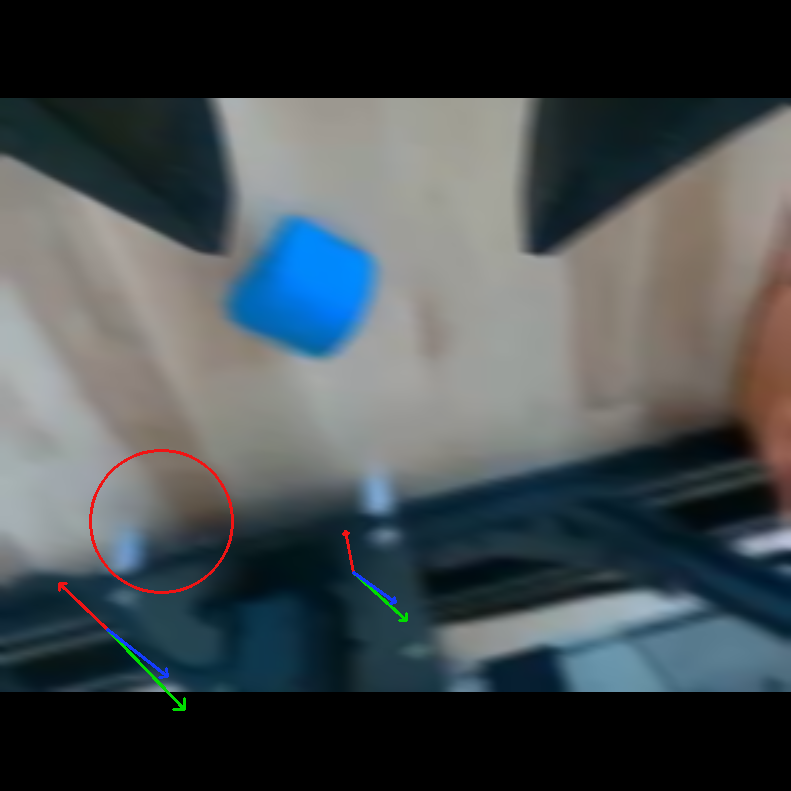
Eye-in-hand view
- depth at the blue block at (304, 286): 211 mm
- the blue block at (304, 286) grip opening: 36 mm
